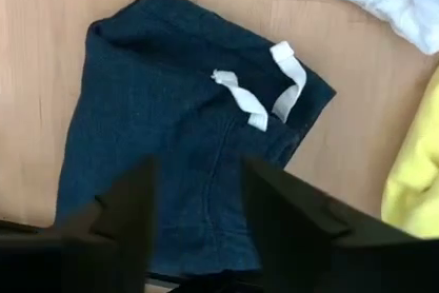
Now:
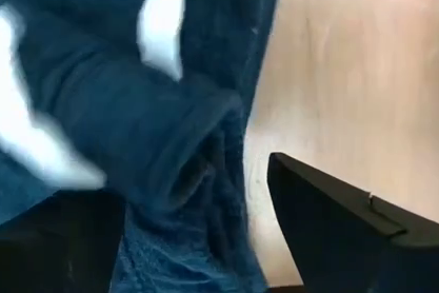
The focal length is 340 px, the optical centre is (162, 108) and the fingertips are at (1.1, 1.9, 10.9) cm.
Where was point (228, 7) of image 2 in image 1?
[300, 115]
